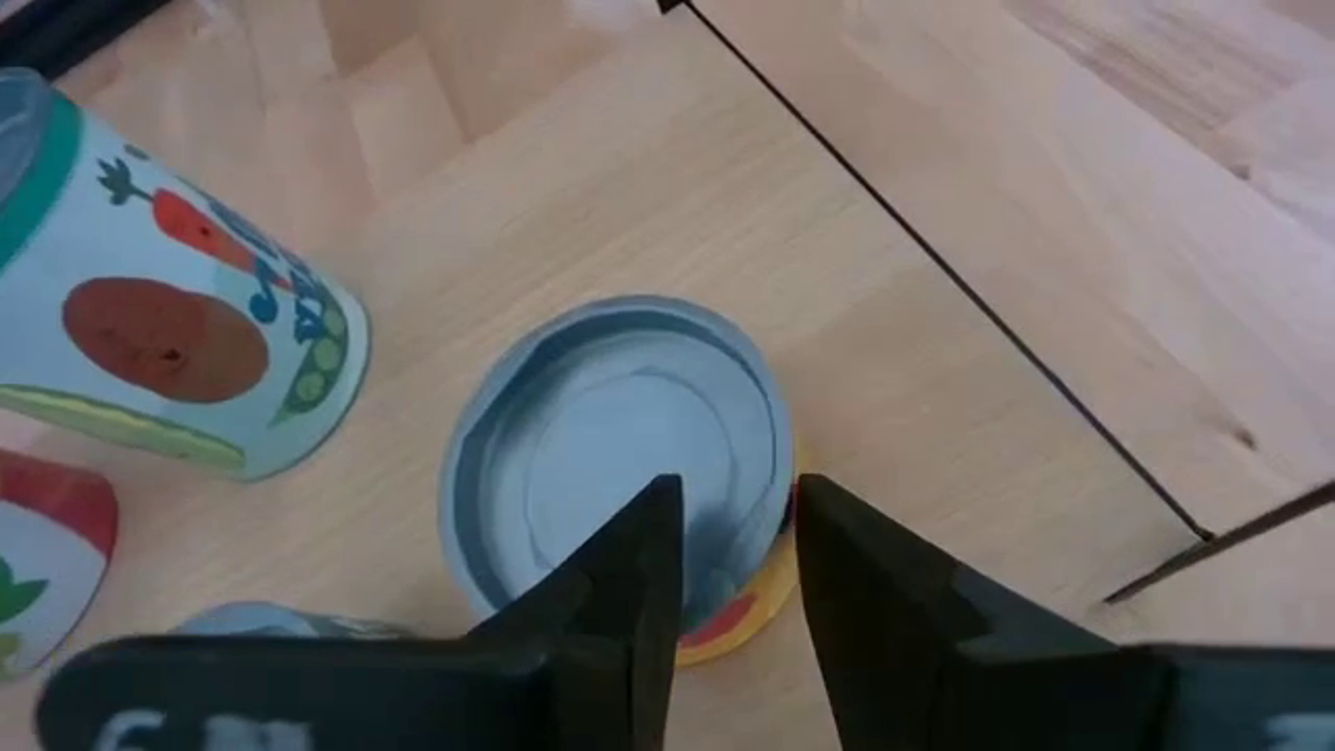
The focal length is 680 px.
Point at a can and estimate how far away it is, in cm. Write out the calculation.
Position in the image: (192, 343)
Edge pixels: (48, 420), (205, 195)
Size in pixels = sqrt((205 - 48)^2 + (420 - 195)^2) = 274 px
True size ≈ 5.8 cm
Distance = focal length * true size / size in pixels = 680 * 5.8 / 274 = 14.4 cm
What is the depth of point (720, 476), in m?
0.110
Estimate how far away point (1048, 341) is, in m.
0.177
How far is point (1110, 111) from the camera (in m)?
0.199
